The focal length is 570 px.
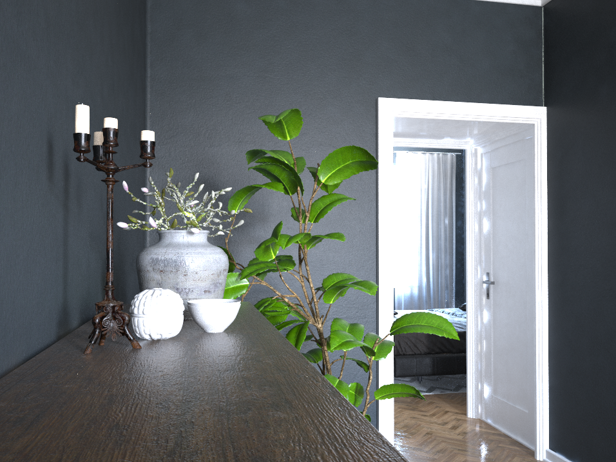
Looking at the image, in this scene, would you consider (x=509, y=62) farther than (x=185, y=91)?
Yes

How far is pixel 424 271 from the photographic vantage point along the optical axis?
8.36m

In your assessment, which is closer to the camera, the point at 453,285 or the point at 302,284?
the point at 302,284

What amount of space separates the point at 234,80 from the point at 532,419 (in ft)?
9.66

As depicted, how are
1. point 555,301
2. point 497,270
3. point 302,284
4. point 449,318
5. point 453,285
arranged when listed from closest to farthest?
point 302,284, point 555,301, point 497,270, point 449,318, point 453,285

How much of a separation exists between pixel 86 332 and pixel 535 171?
3187mm

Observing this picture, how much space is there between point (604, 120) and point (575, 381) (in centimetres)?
153

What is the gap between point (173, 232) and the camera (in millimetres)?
1496

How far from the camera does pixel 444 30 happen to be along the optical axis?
11.9 feet

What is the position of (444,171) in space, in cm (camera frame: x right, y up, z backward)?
(204, 88, -850)

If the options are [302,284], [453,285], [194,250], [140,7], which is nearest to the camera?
[194,250]

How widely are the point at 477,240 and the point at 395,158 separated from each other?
4.14 m

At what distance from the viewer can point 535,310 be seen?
3.68 metres

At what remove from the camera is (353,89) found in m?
3.49

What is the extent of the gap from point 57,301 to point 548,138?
3302 millimetres

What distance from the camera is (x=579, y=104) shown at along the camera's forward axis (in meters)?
3.37

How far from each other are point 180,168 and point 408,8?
5.66 feet

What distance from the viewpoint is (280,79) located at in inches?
134

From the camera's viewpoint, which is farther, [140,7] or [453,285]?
[453,285]

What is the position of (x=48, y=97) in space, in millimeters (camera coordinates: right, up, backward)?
(-514, 264, -1142)

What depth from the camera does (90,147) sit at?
1593mm

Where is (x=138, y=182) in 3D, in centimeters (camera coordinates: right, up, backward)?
(-85, 24, -286)

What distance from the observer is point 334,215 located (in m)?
3.44
